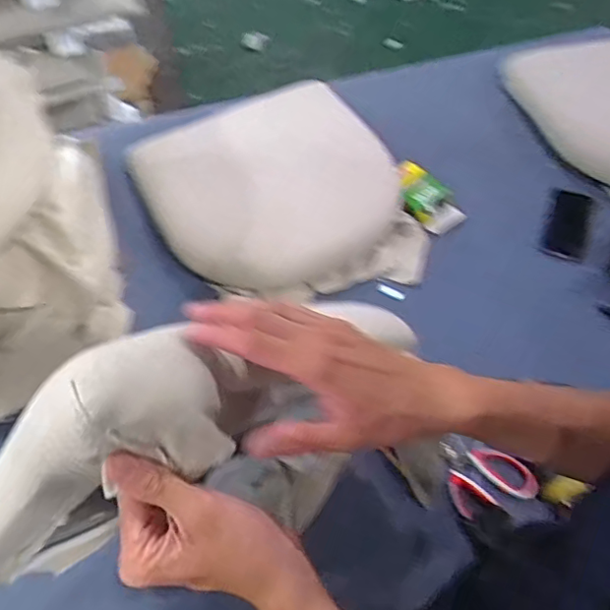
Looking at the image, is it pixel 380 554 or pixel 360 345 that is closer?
pixel 360 345

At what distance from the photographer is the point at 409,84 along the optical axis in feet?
3.929

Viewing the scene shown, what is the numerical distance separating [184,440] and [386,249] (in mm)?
703

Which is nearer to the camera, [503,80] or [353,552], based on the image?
[353,552]

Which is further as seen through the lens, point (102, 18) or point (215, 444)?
point (102, 18)

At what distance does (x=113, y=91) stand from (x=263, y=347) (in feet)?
5.687

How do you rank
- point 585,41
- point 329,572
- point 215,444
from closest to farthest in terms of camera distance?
point 215,444 → point 329,572 → point 585,41

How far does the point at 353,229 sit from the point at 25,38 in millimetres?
1101

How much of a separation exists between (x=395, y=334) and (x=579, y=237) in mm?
583

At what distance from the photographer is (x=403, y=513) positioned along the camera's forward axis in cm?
75.3

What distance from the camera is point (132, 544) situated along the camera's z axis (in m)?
0.323

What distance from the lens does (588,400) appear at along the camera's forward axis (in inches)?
17.27

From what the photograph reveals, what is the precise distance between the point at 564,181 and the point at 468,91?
10.97 inches

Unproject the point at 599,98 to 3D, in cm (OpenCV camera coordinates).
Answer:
(60.8, -42.5, 114.6)

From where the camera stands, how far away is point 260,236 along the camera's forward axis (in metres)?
0.957

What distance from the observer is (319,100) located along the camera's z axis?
1.102m

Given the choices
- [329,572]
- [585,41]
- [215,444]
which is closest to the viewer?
[215,444]

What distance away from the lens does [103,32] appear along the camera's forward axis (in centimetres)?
151.1

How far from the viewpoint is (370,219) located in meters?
1.003

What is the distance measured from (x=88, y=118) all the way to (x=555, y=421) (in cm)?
170.2

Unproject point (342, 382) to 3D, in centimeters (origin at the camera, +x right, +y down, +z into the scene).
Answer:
(2.4, 4.8, 34.7)

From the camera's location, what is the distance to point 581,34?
45.24 inches

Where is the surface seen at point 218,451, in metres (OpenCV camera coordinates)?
(-0.053, 0.090, 0.344)
